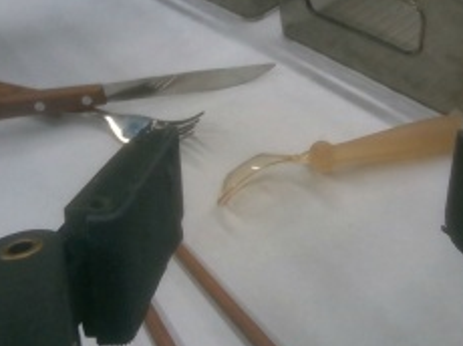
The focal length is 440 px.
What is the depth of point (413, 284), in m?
0.18
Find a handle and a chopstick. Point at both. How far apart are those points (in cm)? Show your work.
Handle: pixel (421, 139), depth ≈ 21.3 cm
Chopstick: pixel (242, 320), depth ≈ 17.2 cm
Gap in the image plane ≈ 11.0 cm
Depth gap = 21.3 - 17.2 = 4.1 cm
Straight-line distance = sqrt(gap in the image plane^2 + depth gap^2) = sqrt(11.0^2 + 4.1^2) = 11.7 cm
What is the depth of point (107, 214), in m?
0.07
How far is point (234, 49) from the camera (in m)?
0.31
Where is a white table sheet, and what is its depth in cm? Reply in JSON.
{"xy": [327, 250], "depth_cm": 19.2}
